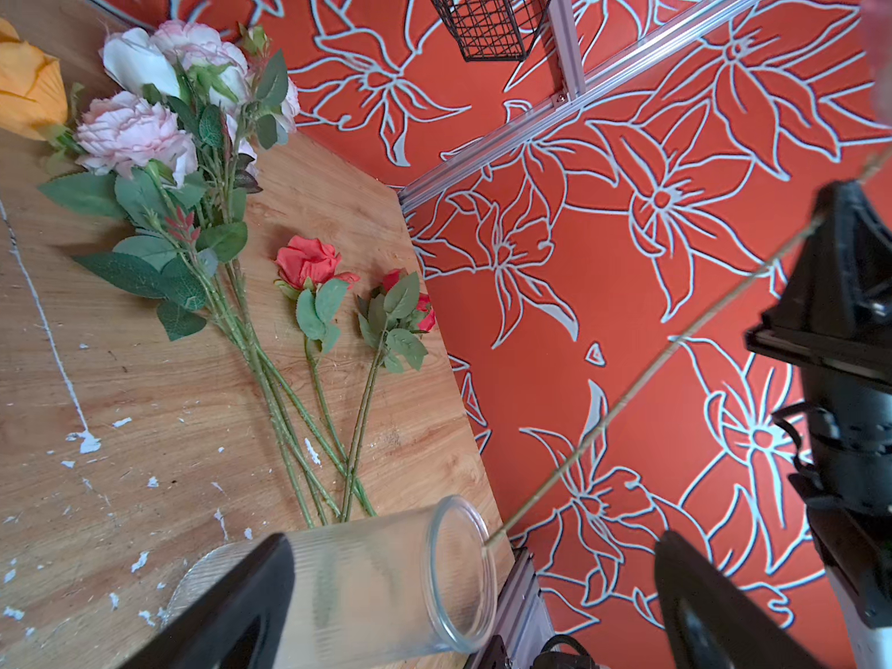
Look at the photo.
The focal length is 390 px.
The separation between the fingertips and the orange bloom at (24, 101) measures 364 millimeters.
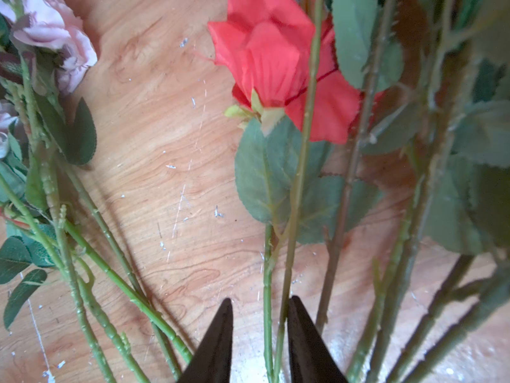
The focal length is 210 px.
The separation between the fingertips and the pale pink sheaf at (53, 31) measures 223 millimeters.
